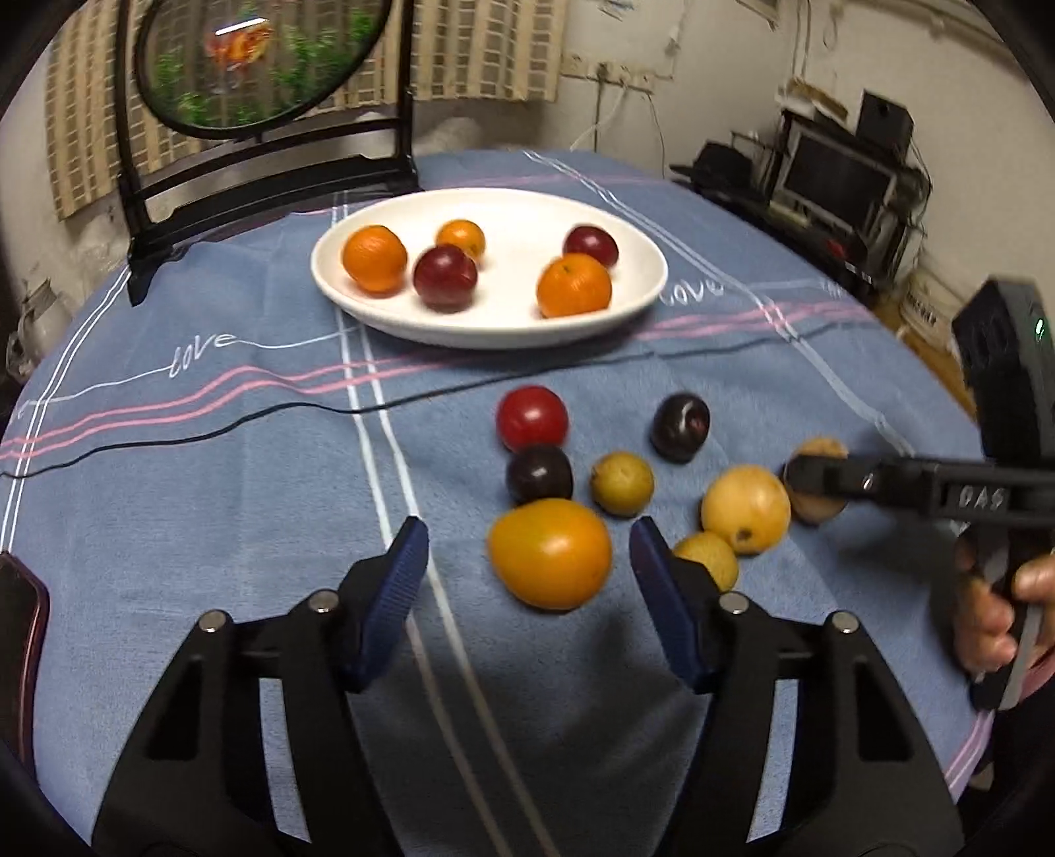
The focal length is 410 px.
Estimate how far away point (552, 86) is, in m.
0.773
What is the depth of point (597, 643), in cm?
12.4
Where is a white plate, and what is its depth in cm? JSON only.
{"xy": [525, 227], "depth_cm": 33.9}
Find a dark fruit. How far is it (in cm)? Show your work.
Location: (679, 424)
Opposite edges: (664, 458), (696, 395)
Size in pixels = √((696 − 664)² + (458 − 395)²) = 71 px
Real size ≈ 3.3 cm
Depth = focal length × real size ÷ size in pixels = 410 × 3.3 ÷ 71 = 19.1 cm
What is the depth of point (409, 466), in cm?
16.9
